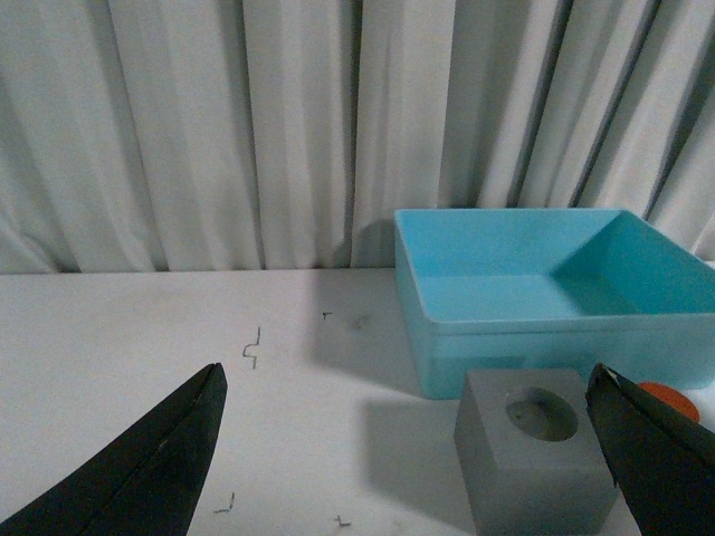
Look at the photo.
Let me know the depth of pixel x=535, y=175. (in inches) 22.6 in
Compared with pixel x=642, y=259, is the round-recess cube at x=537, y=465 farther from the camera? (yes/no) no
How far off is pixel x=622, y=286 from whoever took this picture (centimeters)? 58.0 cm
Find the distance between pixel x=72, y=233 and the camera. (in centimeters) 57.1 cm
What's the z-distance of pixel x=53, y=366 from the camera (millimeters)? 467 mm
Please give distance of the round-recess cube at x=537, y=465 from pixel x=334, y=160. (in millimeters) 396 mm
